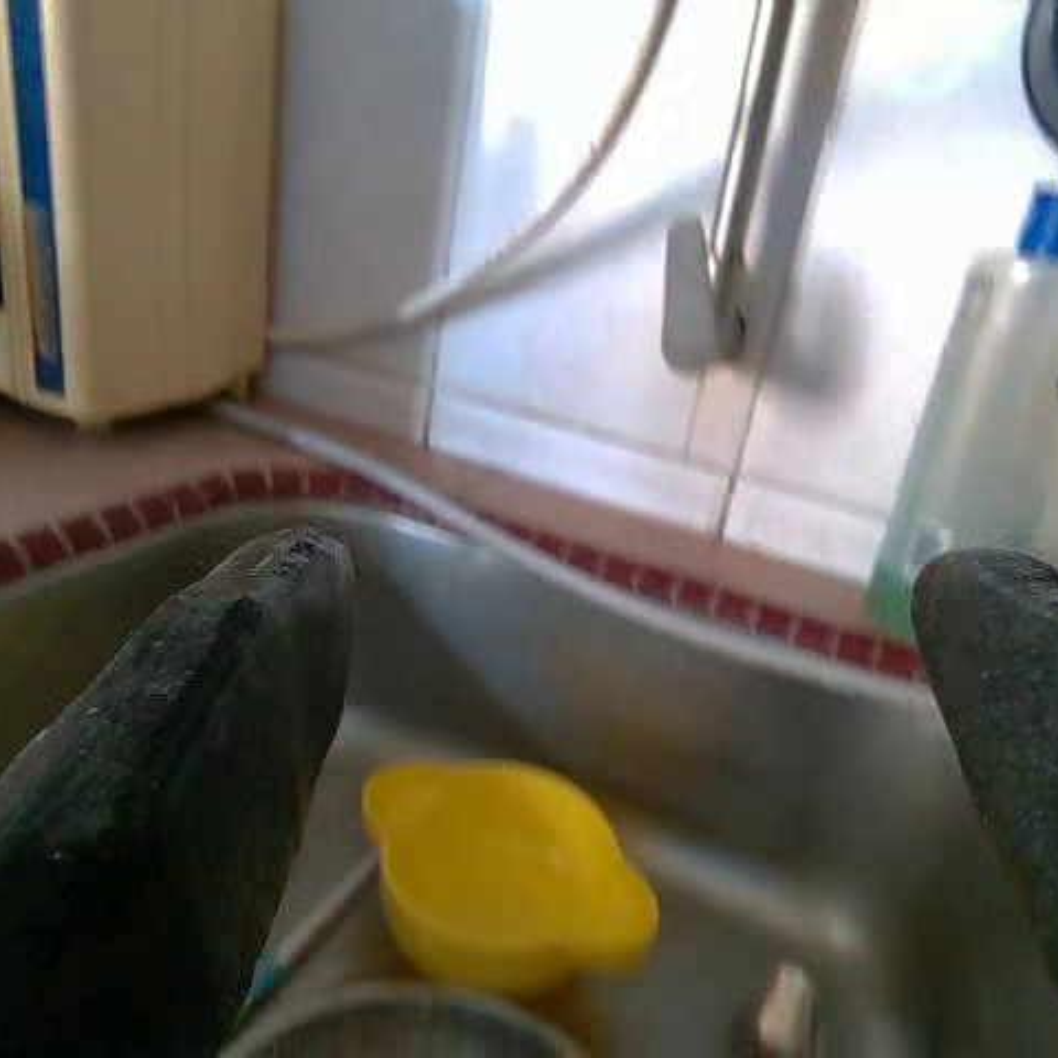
<question>Do you know how wide the yellow bowl is?
A: 0.037 metres B: 0.111 metres C: 0.021 metres D: 0.064 metres</question>
<answer>B</answer>
<question>If I'm looking through this camera, how far away is the yellow bowl?
A: 0.840 metres B: 0.402 metres C: 0.092 metres D: 0.192 metres</question>
<answer>B</answer>
